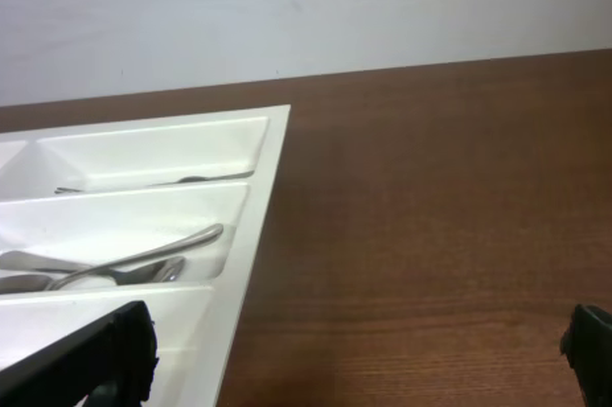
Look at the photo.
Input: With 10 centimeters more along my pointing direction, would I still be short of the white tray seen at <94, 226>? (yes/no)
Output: Yes
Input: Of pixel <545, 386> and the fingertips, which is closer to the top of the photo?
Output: The fingertips
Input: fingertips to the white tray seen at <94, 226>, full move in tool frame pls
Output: 22.4 centimeters to the left / 12.2 centimeters down / 23.1 centimeters forward
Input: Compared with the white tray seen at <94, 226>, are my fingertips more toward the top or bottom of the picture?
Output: Bottom
